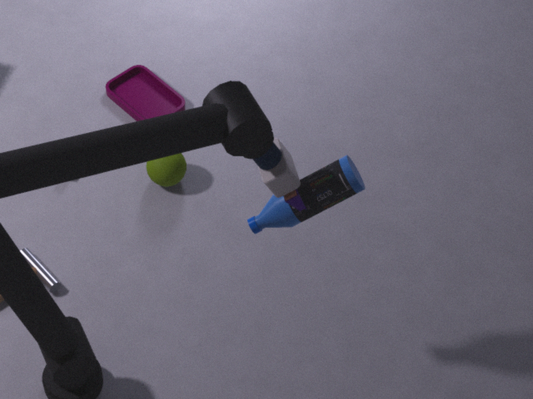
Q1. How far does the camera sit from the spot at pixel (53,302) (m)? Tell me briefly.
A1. Its depth is about 1.94 metres.

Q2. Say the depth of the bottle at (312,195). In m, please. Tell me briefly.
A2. Close to 2.01 metres.

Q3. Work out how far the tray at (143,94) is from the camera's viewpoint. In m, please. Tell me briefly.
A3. Roughly 2.63 metres.

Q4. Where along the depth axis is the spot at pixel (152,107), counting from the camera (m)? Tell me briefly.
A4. Around 2.60 metres.

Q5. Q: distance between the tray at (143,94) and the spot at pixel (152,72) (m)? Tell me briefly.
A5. roughly 0.06 metres

